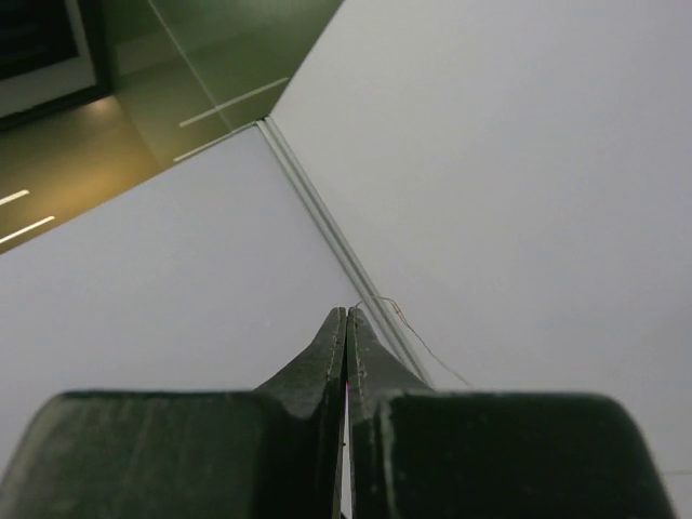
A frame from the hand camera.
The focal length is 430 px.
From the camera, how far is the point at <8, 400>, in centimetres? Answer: 65.7 cm
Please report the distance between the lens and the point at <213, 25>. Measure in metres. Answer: 1.321 m
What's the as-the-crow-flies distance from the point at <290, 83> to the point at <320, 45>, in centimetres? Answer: 13.9 cm
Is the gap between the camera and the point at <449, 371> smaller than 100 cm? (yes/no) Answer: yes
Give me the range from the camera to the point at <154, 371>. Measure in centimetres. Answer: 74.4 cm
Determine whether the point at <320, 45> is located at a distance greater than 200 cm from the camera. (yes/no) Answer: no
